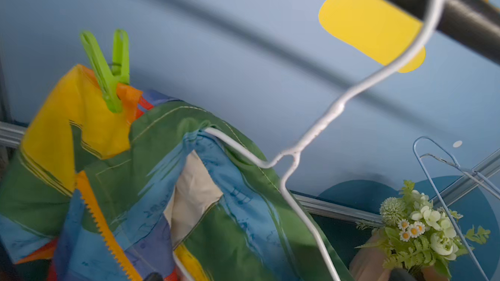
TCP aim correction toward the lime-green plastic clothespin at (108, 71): 119 millimetres to the left; 43 millimetres up.
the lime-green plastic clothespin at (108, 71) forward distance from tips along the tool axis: 114 millimetres.
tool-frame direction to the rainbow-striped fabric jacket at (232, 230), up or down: Down.
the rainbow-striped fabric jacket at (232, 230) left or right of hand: Left.
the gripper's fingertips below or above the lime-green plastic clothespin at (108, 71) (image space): Below.
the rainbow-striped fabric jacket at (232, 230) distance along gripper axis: 67 millimetres.
